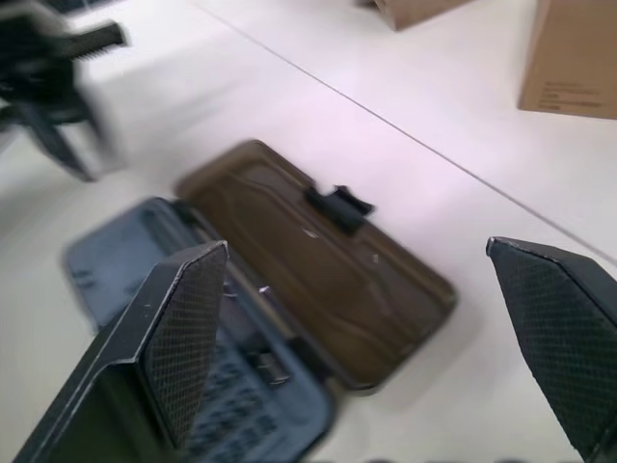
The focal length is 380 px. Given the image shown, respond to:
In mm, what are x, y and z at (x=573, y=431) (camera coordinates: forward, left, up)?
(69, -49, -37)

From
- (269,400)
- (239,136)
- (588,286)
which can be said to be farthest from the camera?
(239,136)

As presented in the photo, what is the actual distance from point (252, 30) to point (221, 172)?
0.28 meters

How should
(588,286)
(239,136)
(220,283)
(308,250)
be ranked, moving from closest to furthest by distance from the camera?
(588,286), (220,283), (308,250), (239,136)

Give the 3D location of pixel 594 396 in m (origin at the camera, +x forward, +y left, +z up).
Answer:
(0.064, -0.050, -0.028)

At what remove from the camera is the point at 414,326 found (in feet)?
0.68

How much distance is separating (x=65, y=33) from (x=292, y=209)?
17.6 centimetres

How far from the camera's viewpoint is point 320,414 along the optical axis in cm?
17.9

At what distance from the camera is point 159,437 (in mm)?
63

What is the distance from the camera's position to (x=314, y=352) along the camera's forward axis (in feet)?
0.65

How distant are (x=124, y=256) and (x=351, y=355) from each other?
16.5 centimetres

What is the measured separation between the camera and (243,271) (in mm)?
240

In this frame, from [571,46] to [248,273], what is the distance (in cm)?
27.4

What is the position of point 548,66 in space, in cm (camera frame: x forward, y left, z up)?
(27.8, -18.1, 12.2)

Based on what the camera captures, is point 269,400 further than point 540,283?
Yes

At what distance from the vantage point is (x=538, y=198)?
0.26 metres

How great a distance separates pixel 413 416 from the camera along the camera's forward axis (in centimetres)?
18.3

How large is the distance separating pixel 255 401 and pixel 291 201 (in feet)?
0.47

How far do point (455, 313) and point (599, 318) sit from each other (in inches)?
6.21

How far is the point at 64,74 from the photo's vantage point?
22.5 centimetres

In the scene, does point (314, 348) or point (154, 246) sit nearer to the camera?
point (314, 348)

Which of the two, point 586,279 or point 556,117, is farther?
point 556,117

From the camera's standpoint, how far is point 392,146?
31.5cm
